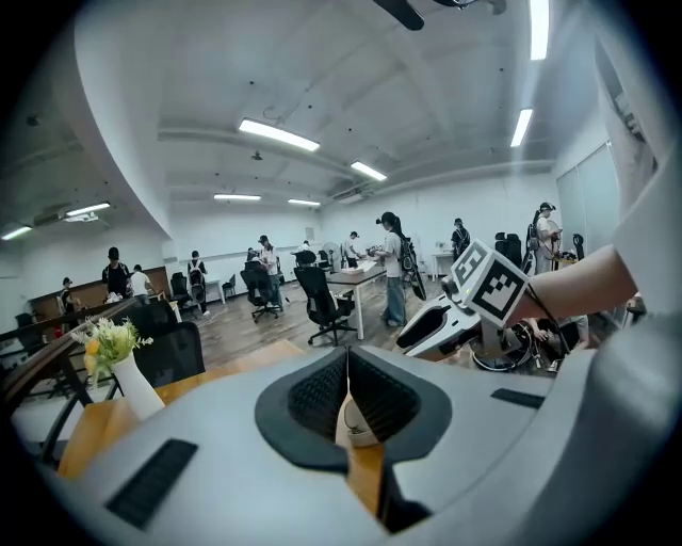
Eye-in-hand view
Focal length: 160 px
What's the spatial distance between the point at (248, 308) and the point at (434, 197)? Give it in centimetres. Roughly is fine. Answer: 604 centimetres
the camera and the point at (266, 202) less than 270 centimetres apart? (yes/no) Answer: no
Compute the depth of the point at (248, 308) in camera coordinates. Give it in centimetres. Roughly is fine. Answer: 372 centimetres
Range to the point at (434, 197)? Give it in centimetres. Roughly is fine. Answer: 417 centimetres
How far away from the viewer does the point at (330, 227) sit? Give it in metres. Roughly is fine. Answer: 6.79 metres
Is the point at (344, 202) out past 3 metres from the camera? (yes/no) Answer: yes
